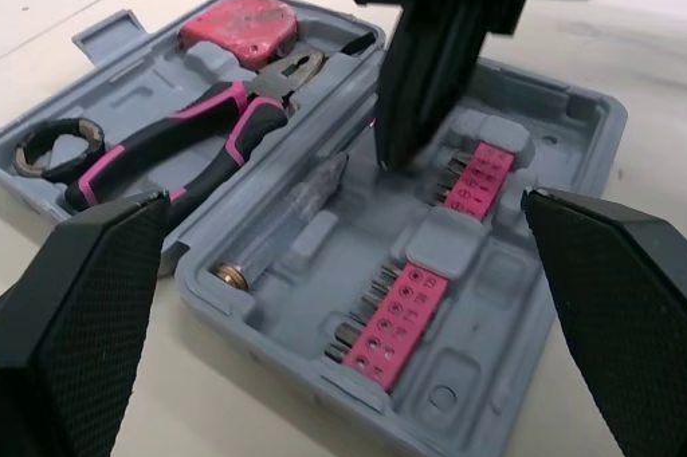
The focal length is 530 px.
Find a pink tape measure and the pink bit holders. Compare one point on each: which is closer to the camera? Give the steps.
Pink tape measure: at (238, 26), depth ≈ 31.5 cm
Pink bit holders: at (407, 318), depth ≈ 16.9 cm
Compare the depths: 16.9 < 31.5
Closer: pink bit holders
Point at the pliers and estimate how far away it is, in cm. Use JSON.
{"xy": [181, 126], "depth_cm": 24.8}
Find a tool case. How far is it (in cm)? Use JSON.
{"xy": [556, 126], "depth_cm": 25.2}
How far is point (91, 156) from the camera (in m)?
0.240
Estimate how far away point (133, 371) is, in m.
0.082
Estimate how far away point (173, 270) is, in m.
0.202
